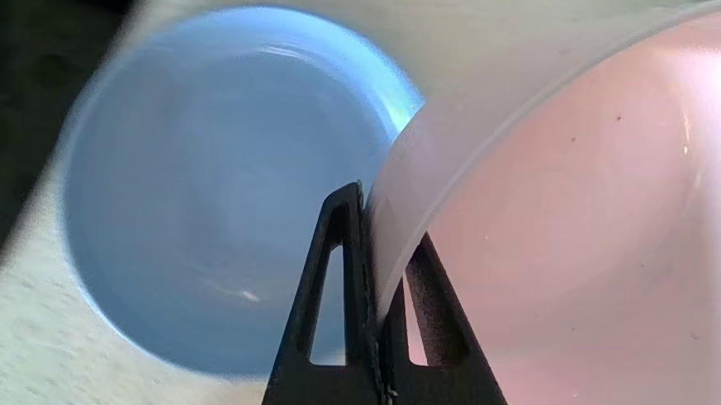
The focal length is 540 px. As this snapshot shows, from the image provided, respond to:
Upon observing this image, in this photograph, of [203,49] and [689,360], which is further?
[203,49]

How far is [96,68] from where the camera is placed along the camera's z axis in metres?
0.259

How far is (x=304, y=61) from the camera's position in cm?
28.3

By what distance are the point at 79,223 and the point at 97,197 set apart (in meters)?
0.016

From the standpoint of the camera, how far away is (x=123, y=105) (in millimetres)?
261

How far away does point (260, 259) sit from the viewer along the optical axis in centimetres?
31.0

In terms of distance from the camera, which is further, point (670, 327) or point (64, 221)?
point (64, 221)

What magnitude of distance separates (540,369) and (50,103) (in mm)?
250

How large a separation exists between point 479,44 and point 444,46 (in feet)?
0.073

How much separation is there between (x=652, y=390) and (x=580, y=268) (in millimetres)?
45

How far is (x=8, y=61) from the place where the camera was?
24.5cm

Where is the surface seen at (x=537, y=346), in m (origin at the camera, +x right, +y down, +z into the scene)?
(0.060, 0.050, 0.189)

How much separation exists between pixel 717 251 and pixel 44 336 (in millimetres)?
311

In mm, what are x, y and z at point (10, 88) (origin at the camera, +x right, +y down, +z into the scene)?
(-171, -56, 248)

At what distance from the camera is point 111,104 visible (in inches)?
10.09

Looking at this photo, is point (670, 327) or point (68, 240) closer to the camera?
point (670, 327)

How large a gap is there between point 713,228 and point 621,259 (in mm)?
27

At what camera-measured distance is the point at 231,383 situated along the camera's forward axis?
32.3 cm

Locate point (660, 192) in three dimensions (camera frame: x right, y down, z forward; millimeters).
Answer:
(93, -3, 177)

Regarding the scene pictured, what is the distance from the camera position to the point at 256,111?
0.953 ft

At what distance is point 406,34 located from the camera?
1.005 feet
